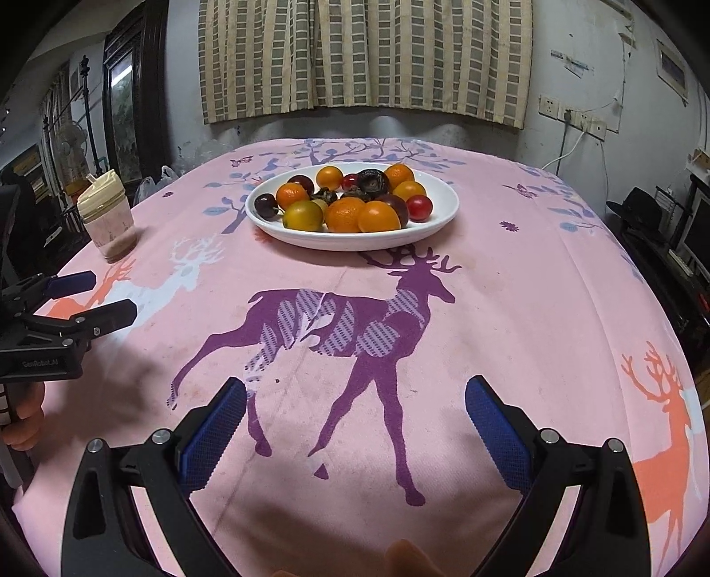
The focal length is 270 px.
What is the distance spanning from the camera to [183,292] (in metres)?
0.225

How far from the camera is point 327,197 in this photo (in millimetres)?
309

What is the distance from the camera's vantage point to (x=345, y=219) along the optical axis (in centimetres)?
24.6

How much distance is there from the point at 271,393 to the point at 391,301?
0.363 ft

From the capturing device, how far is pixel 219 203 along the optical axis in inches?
14.56

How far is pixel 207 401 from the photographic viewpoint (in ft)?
0.489

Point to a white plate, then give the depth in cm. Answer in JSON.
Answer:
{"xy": [439, 221], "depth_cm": 23.8}

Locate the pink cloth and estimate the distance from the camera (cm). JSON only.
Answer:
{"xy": [510, 310], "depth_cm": 19.7}

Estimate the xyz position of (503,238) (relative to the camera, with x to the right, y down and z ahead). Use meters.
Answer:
(0.172, -0.075, 0.280)

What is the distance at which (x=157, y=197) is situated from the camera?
42.7cm

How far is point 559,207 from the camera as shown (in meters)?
0.357

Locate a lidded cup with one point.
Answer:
(106, 218)

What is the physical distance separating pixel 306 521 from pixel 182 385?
0.121 meters

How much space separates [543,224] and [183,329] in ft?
1.453

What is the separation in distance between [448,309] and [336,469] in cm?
13.9

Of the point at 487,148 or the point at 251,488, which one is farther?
the point at 487,148

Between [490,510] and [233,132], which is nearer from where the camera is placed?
[490,510]

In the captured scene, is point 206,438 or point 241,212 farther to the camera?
point 241,212

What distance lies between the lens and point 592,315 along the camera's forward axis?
18.4cm

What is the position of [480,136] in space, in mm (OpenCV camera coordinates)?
(492, -658, 860)
